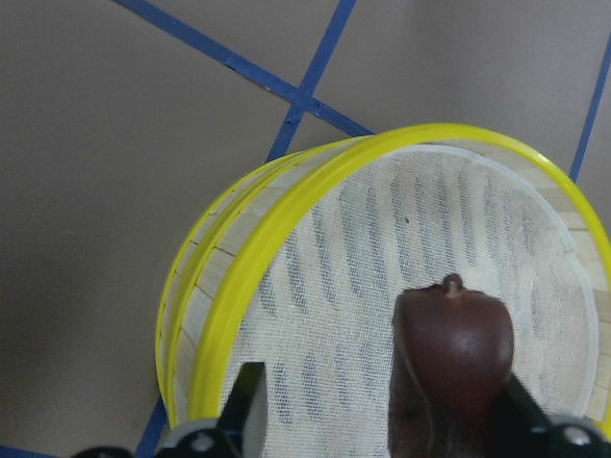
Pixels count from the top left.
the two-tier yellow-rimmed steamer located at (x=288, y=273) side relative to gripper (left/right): left
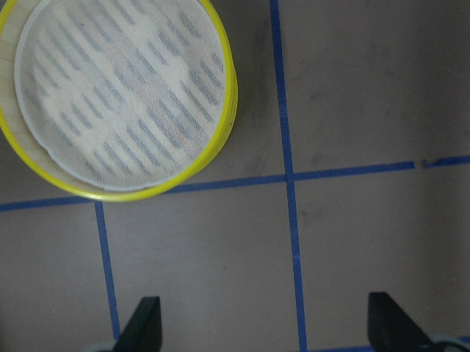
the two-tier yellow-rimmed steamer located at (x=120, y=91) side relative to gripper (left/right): left
